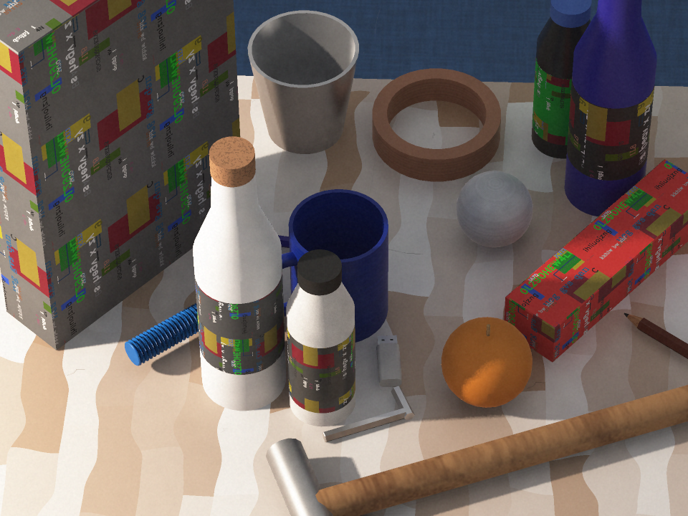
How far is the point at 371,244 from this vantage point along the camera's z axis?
2.076 meters

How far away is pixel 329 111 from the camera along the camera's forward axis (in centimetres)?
216.2

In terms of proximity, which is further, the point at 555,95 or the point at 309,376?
the point at 555,95

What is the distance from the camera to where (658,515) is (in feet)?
6.450

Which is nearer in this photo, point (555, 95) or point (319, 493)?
point (319, 493)

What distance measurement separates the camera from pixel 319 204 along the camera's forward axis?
6.744 ft

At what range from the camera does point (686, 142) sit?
7.231ft

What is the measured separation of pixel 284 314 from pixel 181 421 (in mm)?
109

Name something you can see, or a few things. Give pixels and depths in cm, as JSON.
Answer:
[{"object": "hex key", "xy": [375, 421], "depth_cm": 201.5}]

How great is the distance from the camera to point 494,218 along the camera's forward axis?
209.2 centimetres

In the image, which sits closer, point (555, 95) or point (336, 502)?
point (336, 502)

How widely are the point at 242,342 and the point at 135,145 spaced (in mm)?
159

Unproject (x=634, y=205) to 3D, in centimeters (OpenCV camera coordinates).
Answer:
(21.3, -3.9, 210.9)

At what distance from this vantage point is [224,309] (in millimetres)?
1952

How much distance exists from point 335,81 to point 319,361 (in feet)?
0.860

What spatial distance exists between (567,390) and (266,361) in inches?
8.59

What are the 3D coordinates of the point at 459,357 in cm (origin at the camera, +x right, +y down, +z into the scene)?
(8.0, 6.9, 199.6)

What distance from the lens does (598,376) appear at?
2049 millimetres
